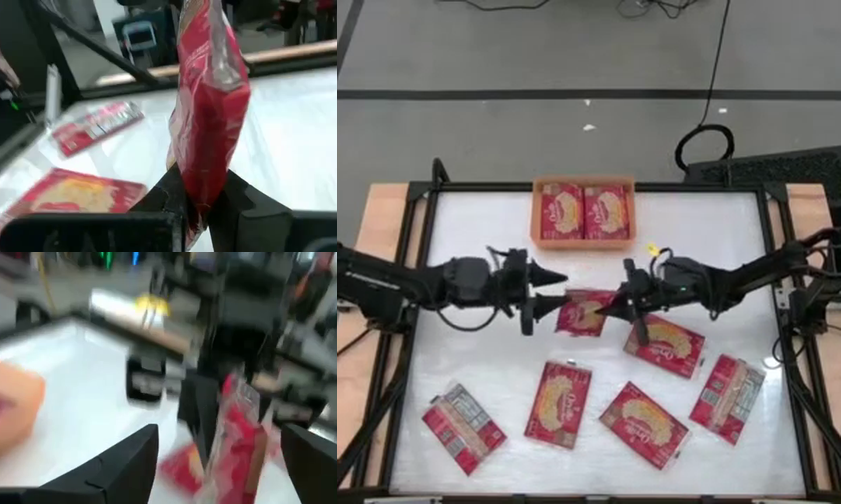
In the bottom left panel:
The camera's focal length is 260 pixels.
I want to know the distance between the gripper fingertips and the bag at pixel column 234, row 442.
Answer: 0.7 cm.
